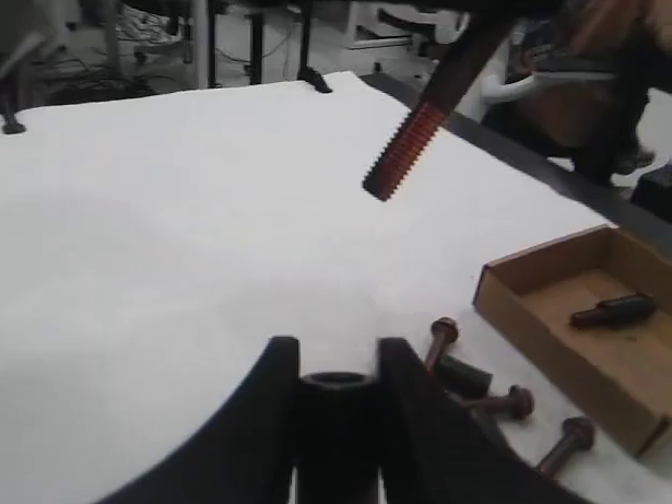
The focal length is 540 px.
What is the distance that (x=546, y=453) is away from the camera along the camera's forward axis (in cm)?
32.4

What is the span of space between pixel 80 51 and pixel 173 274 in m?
2.908

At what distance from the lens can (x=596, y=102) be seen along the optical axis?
54.56 inches

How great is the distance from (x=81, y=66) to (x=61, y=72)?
0.149 m

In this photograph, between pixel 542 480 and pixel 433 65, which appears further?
pixel 433 65

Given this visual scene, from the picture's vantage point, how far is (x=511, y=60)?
4.684ft

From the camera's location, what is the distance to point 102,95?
2.029 meters

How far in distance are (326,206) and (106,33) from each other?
271.0cm

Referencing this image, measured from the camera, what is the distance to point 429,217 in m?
0.526

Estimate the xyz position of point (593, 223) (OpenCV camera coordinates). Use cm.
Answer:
(26.3, -2.9, 54.9)

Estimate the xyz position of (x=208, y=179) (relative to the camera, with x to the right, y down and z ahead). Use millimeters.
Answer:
(-128, -72, 537)

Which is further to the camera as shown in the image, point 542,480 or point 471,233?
point 471,233

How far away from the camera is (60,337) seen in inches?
13.93

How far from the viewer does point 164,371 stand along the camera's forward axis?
34.1 centimetres

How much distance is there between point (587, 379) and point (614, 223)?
0.269m

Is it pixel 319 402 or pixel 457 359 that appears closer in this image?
pixel 319 402

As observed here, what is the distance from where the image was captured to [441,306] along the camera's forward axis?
1.374 ft

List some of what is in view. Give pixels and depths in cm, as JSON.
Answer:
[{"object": "white counter", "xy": [155, 232], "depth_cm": 45.7}]
